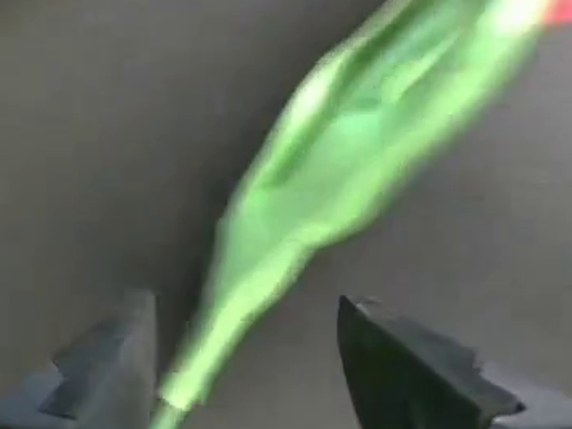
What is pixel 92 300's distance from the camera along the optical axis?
0.370 feet

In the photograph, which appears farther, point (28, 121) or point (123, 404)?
point (28, 121)

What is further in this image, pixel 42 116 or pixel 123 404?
pixel 42 116

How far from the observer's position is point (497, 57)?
3.78 inches

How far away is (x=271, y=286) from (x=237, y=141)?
0.031 m

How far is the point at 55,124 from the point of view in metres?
0.105

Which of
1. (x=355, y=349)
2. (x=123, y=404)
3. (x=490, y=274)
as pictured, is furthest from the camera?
(x=490, y=274)

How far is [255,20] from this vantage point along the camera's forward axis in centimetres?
10.4

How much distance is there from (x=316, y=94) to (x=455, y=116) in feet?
0.083

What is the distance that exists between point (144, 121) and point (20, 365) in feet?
0.211

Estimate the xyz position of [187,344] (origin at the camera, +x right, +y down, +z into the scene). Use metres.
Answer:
(-0.022, 0.029, 0.116)

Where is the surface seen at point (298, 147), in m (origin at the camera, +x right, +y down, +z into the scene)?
(0.002, -0.013, 0.103)

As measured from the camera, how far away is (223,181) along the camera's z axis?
11.0 cm

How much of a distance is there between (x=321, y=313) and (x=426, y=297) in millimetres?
23

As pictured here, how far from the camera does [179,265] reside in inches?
4.44

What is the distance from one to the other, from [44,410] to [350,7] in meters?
0.089

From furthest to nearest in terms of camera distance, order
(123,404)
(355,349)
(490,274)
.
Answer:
(490,274)
(355,349)
(123,404)

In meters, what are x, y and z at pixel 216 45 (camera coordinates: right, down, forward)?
(-0.014, -0.034, 0.105)

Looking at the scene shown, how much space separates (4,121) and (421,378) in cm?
9.4

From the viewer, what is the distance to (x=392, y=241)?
115mm

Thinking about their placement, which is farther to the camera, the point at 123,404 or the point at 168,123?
the point at 168,123

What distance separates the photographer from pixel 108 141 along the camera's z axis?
0.349 ft

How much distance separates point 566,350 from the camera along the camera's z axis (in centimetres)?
12.3
